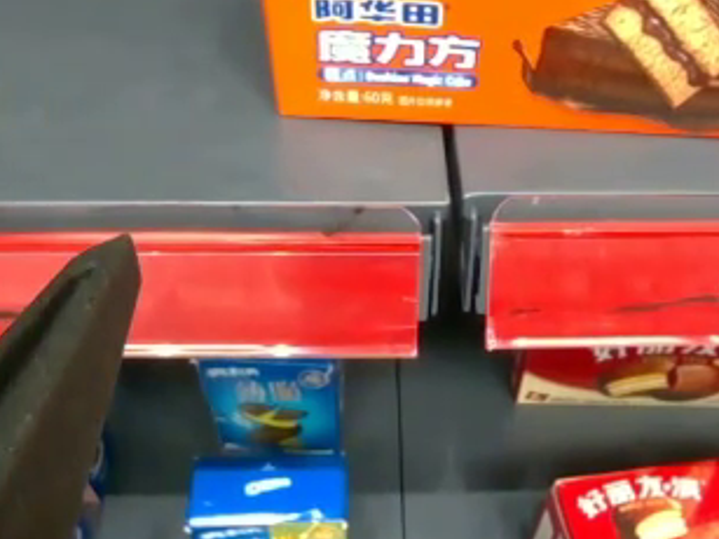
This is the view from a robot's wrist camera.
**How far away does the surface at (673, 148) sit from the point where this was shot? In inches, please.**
Maybe 9.3 inches.

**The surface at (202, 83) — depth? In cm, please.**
About 26.7 centimetres from the camera.

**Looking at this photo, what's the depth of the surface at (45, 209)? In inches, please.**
The camera is 9.2 inches from the surface at (45, 209).

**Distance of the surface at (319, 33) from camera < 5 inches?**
No.

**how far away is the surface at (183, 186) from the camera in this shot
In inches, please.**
Depth: 9.3 inches.

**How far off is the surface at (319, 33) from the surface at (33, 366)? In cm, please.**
Close to 15.9 centimetres.

